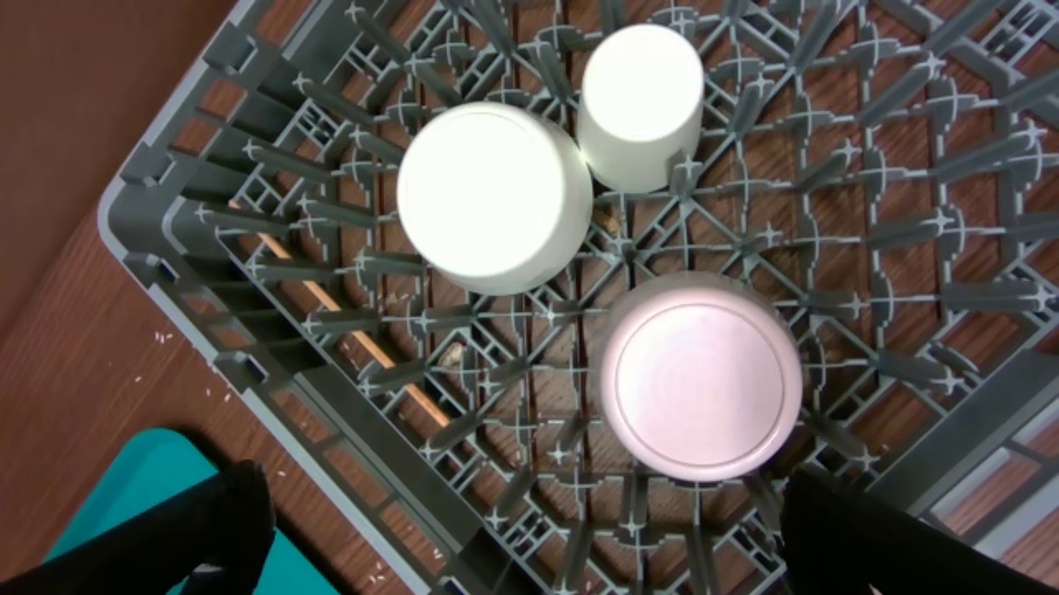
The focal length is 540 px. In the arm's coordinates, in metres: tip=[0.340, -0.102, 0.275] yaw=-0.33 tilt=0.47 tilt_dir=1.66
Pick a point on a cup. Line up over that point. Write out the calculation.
Cup: pixel (493, 180)
Going straight down, the gripper lands at: (601, 359)
Gap right in the picture ≈ -0.059 m
Gap up in the picture ≈ 0.097 m
Picture right, in the arm's axes = (cos(yaw), sin(yaw)) = (cos(-0.33), sin(-0.33)) = (0.946, -0.324)
Picture up, in the arm's axes = (-sin(yaw), cos(yaw)) = (0.324, 0.946)
Move = gap right × picture right + gap up × picture up = -0.059 × (0.946, -0.324) + 0.097 × (0.324, 0.946) = (-0.024, 0.111) m
Goal = tip + move = (0.340, -0.102) + (-0.024, 0.111) = (0.316, 0.009) m
Length of the move = √((-0.024)² + 0.111²) = 0.114 m
Lined up before the move (within 0.02 m)? 0.114 ≥ 0.02, so no
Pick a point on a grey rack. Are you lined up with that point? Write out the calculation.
Grey rack: pixel (517, 534)
Going straight down, the gripper lands at: (601, 359)
Gap right in the picture ≈ -0.064 m
Gap up in the picture ≈ -0.135 m
Picture right, in the arm's axes = (cos(yaw), sin(yaw)) = (cos(-0.33), sin(-0.33)) = (0.946, -0.324)
Picture up, in the arm's axes = (-sin(yaw), cos(yaw)) = (0.324, 0.946)
Move = gap right × picture right + gap up × picture up = -0.064 × (0.946, -0.324) + (-0.135) × (0.324, 0.946) = (-0.104, -0.107) m
Goal = tip + move = (0.340, -0.102) + (-0.104, -0.107) = (0.236, -0.209) m
Length of the move = √((-0.104)² + (-0.107)²) = 0.149 m
Lined up (within 0.02 m)? 0.149 ≥ 0.02, so no
